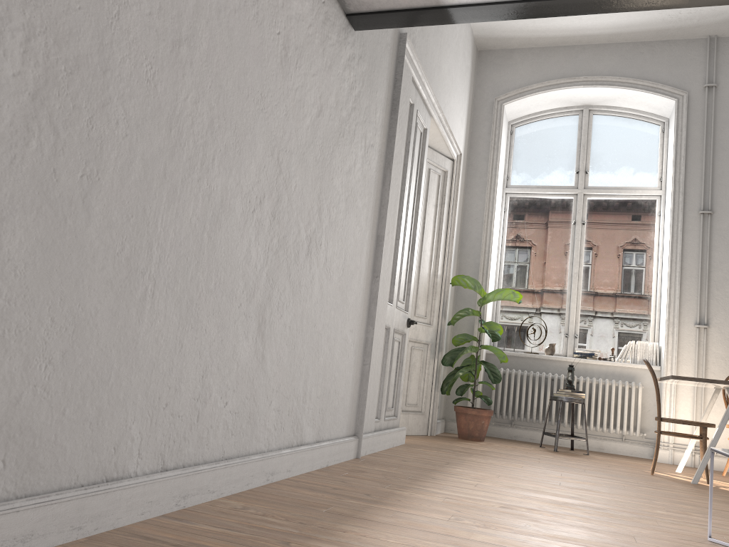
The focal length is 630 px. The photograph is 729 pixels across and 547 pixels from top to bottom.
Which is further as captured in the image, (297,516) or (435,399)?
(435,399)

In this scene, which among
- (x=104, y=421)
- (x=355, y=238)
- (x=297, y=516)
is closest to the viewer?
(x=104, y=421)

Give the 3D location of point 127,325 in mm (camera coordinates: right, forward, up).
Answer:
(-727, 1939, -142)

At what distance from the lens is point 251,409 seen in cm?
272

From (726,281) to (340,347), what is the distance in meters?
4.51

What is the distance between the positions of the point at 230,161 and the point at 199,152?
0.21 meters

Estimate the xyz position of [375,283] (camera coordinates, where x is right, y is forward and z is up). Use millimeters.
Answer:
(73, 4194, -32)

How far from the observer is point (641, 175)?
715cm

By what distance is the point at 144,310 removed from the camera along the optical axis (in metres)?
2.01

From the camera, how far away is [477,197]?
7.17m

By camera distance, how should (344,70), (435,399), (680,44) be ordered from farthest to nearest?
(680,44) > (435,399) > (344,70)

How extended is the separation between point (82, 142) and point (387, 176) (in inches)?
109

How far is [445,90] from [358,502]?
14.2 feet

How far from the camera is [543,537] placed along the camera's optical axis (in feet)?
7.96

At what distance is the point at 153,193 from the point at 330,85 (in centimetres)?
159

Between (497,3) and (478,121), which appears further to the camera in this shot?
(478,121)

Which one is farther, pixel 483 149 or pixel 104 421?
pixel 483 149

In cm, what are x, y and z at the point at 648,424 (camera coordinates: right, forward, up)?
(291, 648, -150)

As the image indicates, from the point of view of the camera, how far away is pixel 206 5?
7.31 feet

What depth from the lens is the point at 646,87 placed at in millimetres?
6797

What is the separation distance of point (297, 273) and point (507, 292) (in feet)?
12.4

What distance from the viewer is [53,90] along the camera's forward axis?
161 cm

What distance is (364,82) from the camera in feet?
12.6
